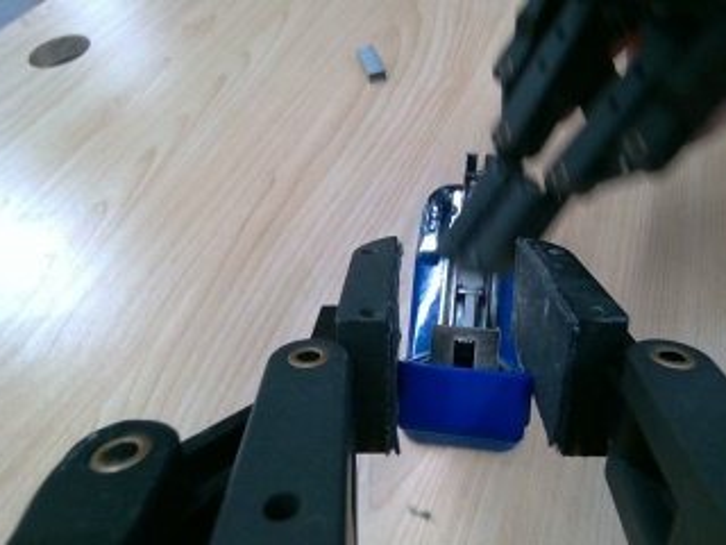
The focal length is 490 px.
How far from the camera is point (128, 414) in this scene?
22.7 cm

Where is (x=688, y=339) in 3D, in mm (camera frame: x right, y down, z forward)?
(146, 30, 207)

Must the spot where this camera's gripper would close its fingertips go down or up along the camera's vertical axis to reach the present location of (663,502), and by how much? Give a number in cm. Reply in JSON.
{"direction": "down", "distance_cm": 2.4}

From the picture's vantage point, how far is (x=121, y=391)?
9.22 inches

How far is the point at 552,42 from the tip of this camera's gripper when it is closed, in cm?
9.8

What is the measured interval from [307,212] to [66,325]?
0.134m

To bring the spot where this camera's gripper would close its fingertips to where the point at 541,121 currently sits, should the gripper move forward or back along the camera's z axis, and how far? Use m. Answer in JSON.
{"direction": "forward", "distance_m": 0.046}

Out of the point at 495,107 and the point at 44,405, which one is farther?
the point at 495,107

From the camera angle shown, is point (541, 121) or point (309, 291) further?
point (309, 291)

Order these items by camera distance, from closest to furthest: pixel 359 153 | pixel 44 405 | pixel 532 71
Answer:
pixel 532 71
pixel 44 405
pixel 359 153

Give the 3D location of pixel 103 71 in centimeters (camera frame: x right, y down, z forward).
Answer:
(-20.1, -15.7, 40.3)

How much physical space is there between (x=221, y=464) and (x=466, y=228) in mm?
117

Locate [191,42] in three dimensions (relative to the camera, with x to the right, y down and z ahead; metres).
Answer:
(-0.138, -0.187, 0.413)

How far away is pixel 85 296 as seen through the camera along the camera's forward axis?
27.1 cm

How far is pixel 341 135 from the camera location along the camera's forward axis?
320 millimetres

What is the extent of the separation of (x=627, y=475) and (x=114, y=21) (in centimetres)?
52.1

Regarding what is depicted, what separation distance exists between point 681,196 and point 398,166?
16.0 centimetres

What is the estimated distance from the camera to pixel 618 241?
0.796ft

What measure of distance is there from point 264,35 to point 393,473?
1.171 ft

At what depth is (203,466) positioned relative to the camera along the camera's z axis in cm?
6.8

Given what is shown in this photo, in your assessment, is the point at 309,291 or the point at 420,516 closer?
the point at 420,516

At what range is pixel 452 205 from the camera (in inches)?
9.81

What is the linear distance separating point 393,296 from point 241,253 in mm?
200

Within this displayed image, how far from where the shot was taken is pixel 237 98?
35.9cm

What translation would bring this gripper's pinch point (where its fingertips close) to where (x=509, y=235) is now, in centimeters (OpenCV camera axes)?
(2.7, -2.0, 4.3)

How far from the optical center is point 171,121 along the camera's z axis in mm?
353

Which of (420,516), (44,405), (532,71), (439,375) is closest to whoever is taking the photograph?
(439,375)
